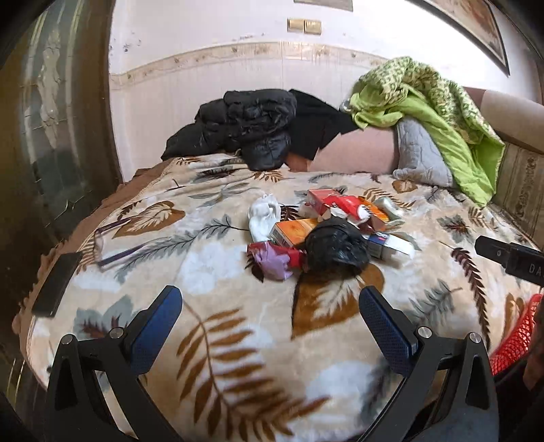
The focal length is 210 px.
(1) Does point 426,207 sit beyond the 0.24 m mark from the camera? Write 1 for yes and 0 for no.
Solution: 1
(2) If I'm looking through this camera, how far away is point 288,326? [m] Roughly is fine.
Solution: about 0.20 m
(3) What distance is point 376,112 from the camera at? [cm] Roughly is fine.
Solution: about 71 cm
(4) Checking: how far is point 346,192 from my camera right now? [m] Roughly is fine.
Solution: about 0.52 m
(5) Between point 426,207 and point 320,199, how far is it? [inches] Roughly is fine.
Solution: about 13 in
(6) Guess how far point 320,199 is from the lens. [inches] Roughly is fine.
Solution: about 14 in
